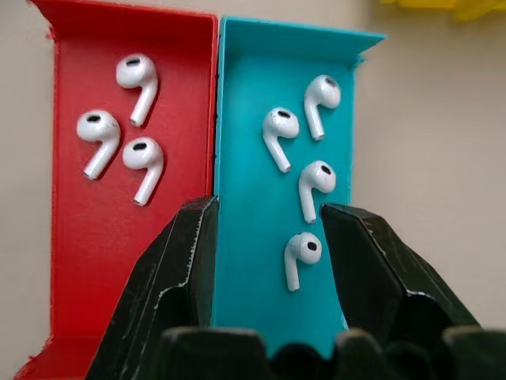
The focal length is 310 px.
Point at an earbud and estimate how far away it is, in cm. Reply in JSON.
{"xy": [136, 71], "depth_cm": 13.5}
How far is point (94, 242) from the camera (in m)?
0.14
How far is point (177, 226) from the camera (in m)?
0.07
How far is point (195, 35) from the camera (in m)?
0.14
